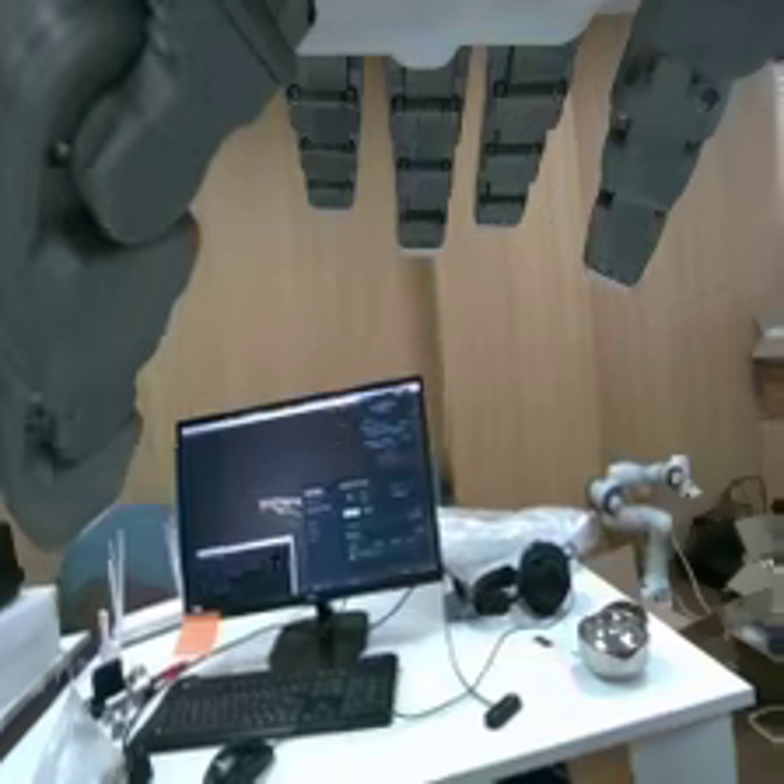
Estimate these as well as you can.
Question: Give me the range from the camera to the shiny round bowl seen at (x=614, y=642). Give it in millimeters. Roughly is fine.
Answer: 781

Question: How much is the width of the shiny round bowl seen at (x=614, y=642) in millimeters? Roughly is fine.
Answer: 110

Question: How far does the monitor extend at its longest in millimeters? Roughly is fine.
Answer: 540

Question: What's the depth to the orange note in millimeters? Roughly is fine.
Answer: 985

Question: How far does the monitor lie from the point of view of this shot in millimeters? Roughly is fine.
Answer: 1026

